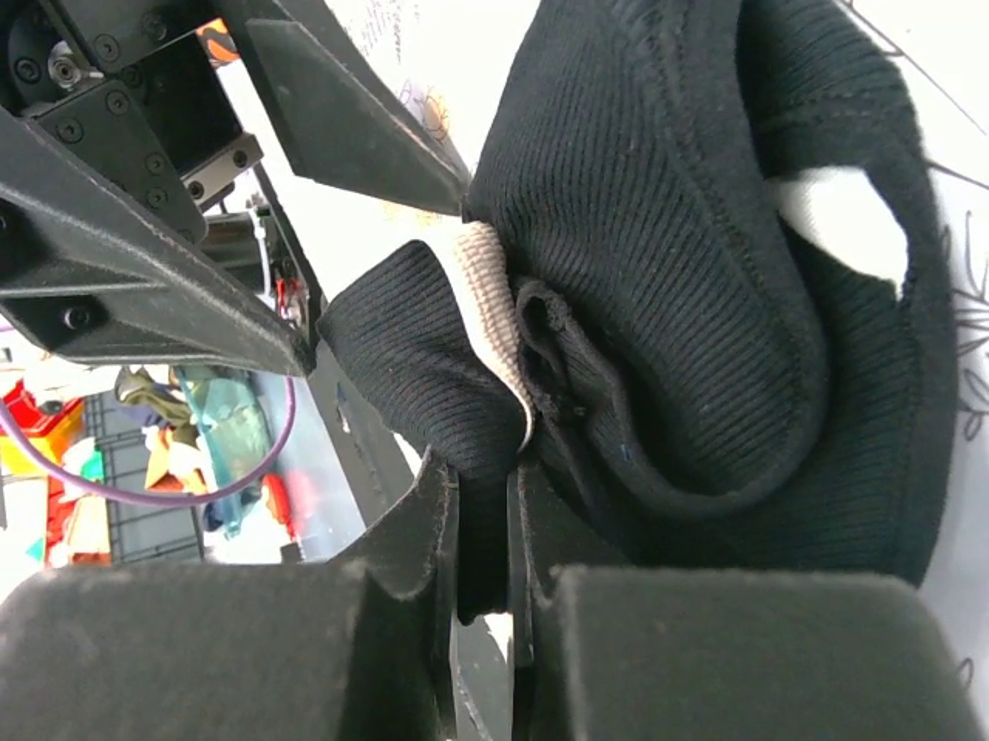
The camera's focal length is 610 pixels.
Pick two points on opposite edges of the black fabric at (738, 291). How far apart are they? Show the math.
Physical span ≈ 7.5 cm
Edges: (516, 291), (948, 291)
Span in the image = 948 - 516 = 432 px
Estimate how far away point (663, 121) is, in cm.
8.3
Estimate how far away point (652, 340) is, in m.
0.103
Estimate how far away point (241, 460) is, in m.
0.774
